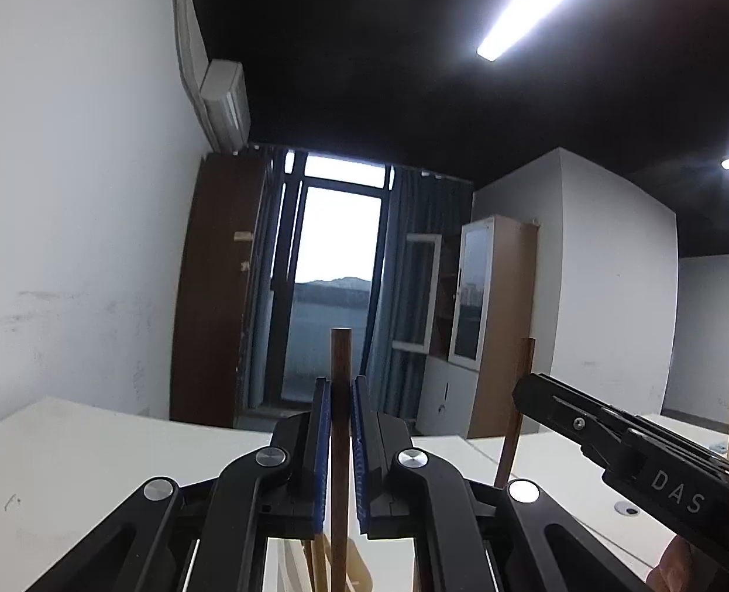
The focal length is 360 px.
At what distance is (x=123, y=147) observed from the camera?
102.9 cm

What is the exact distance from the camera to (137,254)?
4.466 feet

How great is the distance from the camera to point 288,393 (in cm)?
333.7

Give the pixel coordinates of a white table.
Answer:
(40,478)

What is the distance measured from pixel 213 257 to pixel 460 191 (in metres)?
2.50

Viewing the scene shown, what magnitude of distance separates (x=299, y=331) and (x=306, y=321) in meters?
0.12

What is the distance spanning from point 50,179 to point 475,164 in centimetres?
327.1

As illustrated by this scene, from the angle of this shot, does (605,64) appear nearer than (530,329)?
Yes

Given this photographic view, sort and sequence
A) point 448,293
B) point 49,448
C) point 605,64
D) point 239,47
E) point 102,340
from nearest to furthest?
1. point 49,448
2. point 102,340
3. point 605,64
4. point 239,47
5. point 448,293

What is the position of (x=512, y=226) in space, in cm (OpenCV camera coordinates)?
(105.3, -49.6, 236.8)

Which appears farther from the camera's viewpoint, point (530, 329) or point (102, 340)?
point (530, 329)

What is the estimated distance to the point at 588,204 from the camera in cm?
221.4

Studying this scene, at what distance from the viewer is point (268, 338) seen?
3.26 meters

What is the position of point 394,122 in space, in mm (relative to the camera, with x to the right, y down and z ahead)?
(259, -1427, 2709)

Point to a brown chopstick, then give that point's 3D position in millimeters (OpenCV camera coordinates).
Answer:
(341, 353), at (-8, 19, 118)

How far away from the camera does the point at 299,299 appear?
336.8 centimetres

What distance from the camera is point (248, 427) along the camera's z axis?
2679mm

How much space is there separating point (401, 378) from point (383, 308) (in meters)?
0.67

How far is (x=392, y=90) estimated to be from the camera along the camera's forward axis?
2.29 m
